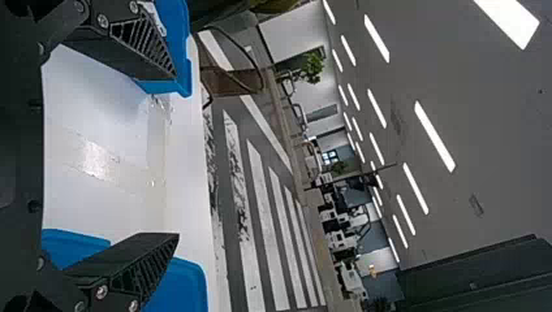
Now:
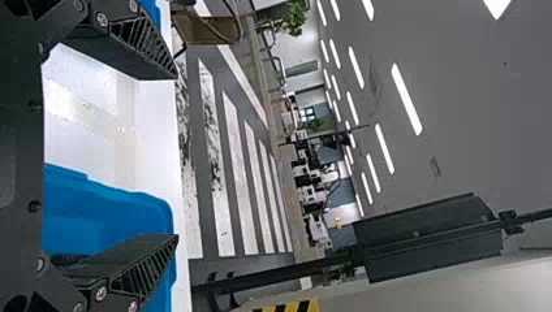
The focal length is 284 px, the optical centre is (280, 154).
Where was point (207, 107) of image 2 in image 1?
[232, 155]
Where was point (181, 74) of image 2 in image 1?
[207, 125]
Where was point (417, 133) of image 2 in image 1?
[450, 169]
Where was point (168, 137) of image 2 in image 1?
[198, 187]
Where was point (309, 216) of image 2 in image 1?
[340, 264]
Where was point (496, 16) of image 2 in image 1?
[522, 46]
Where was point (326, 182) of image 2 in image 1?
[355, 226]
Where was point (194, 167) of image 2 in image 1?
[221, 216]
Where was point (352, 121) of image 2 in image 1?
[377, 161]
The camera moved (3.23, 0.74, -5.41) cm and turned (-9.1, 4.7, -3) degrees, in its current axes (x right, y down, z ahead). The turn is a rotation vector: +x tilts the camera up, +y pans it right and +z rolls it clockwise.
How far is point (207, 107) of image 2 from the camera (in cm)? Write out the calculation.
In image 1: (232, 155)
Lens distortion: small
Corrected for the turn = (232, 155) rotated by (9.1, -4.7, 3) degrees = (208, 106)
Parallax in x = 208 − 207 = 1 px, too small to triangulate
Depth by eye ≈ 322.3 cm
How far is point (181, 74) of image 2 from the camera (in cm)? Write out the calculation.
In image 1: (207, 125)
Lens distortion: small
Corrected for the turn = (207, 125) rotated by (9.1, -4.7, 3) degrees = (182, 72)
Parallax in y = 72 − 74 = -2 px, too small to triangulate
Depth by eye ≈ 274.4 cm
